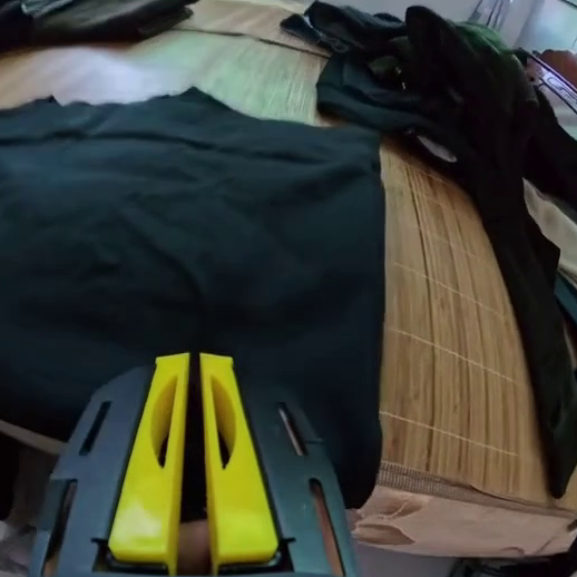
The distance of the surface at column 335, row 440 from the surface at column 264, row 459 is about 94 mm.
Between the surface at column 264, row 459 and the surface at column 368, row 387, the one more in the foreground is the surface at column 264, row 459.
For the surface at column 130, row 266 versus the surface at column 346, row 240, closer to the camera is the surface at column 130, row 266.
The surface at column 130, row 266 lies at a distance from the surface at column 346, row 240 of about 149 mm.
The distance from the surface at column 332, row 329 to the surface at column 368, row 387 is 39 mm.
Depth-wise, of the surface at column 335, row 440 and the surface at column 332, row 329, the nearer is the surface at column 335, row 440.
